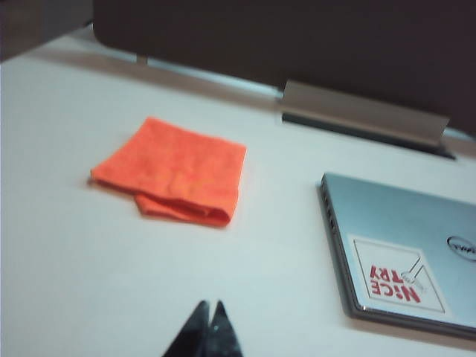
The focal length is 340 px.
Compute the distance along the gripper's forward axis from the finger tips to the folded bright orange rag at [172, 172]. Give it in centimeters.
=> Roughly 30.8 cm ahead of the tips.
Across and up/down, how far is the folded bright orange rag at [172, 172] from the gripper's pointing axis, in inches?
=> It's 3.3 in left and 4.6 in down.
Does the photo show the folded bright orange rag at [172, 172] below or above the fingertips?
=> In the photo, the folded bright orange rag at [172, 172] is above the fingertips.
